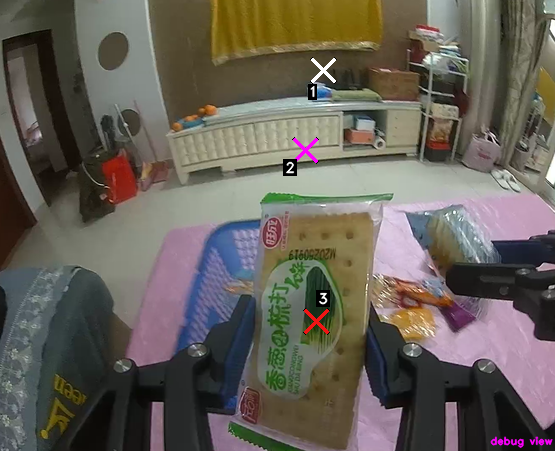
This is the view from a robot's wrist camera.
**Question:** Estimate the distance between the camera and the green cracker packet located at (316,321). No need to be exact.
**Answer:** 0.1m

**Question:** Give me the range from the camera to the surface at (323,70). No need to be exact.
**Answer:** 1.3m

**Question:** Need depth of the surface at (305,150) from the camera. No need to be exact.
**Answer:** 1.4m

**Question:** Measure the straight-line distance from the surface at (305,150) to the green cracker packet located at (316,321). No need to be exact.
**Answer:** 1.4m

